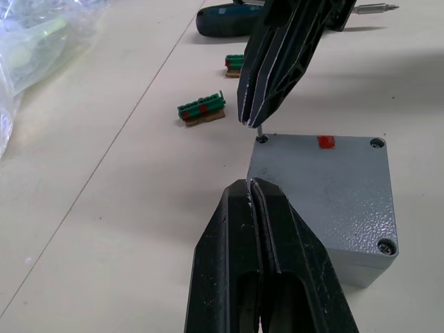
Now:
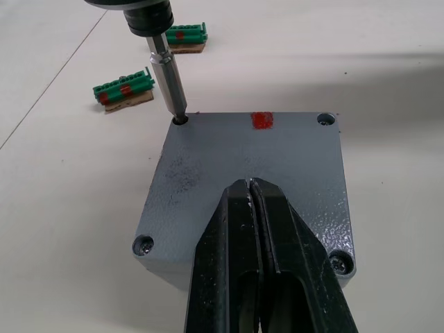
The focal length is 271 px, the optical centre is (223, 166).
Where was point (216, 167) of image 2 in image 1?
[293, 176]
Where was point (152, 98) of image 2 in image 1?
[223, 116]
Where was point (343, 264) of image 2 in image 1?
[388, 249]
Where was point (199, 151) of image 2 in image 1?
[279, 164]
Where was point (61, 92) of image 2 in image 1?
[149, 109]
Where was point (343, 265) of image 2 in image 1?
[388, 249]
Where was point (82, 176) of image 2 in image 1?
[171, 178]
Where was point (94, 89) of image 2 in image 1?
[178, 108]
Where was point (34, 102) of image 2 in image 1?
[128, 116]
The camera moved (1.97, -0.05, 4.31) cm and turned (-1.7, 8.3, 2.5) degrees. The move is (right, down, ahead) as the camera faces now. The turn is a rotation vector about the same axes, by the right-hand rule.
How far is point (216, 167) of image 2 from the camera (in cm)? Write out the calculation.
Match in image 1: (293, 176)
Lens distortion: small
Without the rotation = (293, 176) rotated by (1.7, -8.3, -2.5) degrees = (253, 166)
Disparity in x = 253 - 216 = 37 px
Pixels from centre = 253 - 223 = 30 px
Depth = (focal length * move right - pixels from centre * move ahead) / disparity = (271 * 1.97 - 30 * 4.31) / 37 = (533.87 - 129.3) / 37 = 404.57 / 37 = 10.9 cm
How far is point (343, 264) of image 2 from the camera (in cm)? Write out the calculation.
Match in image 1: (388, 249)
Lens distortion: small
Without the rotation = (388, 249) rotated by (1.7, -8.3, -2.5) degrees = (340, 229)
Disparity in y = 229 - 264 = -35 px
Pixels from centre = 229 - 166 = 63 px
Depth = (focal length * move down - pixels from centre * move ahead) / disparity = (271 * (-0.05) - 63 * 4.31) / (-35) = (-13.55 - 271.53) / (-35) = -285.08 / (-35) = 8.1 cm
